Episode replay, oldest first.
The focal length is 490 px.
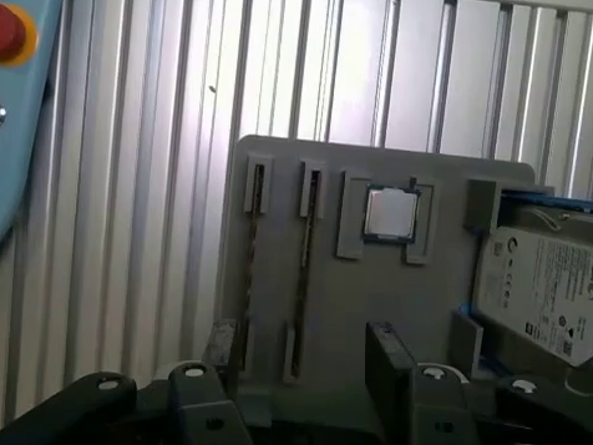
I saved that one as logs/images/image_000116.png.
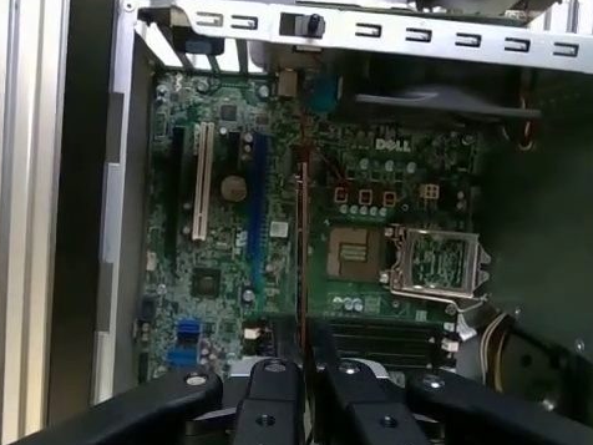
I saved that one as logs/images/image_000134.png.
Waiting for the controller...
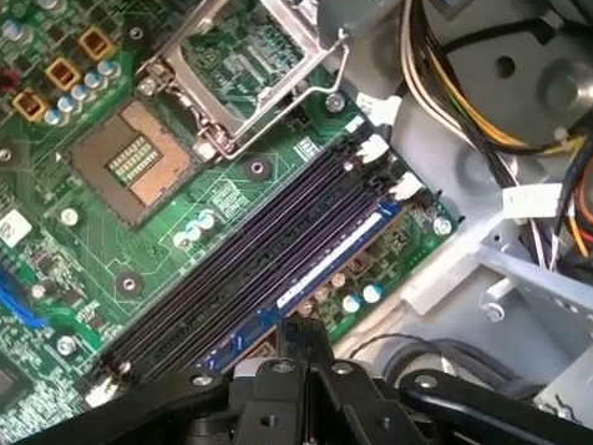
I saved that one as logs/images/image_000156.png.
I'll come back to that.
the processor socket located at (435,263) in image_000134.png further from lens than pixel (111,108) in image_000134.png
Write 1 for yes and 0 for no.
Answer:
1
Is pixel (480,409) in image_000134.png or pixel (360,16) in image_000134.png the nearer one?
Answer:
It looks like pixel (480,409) in image_000134.png is nearer.
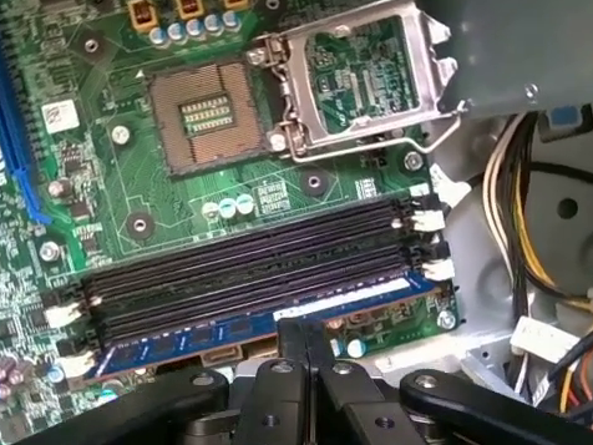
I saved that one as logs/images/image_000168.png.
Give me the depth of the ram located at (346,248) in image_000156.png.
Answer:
It's about 18.9 cm away.
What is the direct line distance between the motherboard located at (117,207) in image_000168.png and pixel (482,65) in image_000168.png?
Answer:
They're about 14.7 cm apart.
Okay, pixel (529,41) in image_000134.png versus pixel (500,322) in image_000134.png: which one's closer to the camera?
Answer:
Pixel (529,41) in image_000134.png is closer.
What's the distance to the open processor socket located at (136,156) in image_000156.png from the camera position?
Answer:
20.1 cm from the camera.
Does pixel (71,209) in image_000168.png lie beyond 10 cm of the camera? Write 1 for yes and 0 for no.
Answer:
1
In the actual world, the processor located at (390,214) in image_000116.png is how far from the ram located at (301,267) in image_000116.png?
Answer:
approx 6.8 cm
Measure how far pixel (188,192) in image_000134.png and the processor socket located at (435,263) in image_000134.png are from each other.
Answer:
About 19.5 cm.
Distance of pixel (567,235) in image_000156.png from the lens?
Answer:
That's 20.4 cm.
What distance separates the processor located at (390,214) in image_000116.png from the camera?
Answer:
Depth: 32.9 cm.
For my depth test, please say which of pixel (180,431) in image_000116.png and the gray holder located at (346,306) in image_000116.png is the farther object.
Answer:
The gray holder located at (346,306) in image_000116.png is the farther one.
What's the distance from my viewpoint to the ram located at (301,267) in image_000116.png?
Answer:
About 33.7 cm from the camera.
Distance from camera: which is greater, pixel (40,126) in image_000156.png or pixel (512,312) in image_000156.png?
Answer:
That would be pixel (512,312) in image_000156.png.
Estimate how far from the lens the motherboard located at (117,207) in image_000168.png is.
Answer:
Roughly 19.8 cm from the viewpoint.
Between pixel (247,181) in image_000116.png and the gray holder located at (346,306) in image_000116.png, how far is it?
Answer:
Approximately 11.2 cm.
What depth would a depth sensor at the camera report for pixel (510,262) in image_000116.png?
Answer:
It's 30.5 cm away.
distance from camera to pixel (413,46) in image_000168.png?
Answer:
I'd estimate 18.1 cm.
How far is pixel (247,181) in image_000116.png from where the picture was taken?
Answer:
It's roughly 31.0 cm from the lens.
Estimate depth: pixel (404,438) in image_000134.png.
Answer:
Maybe 9.0 cm.
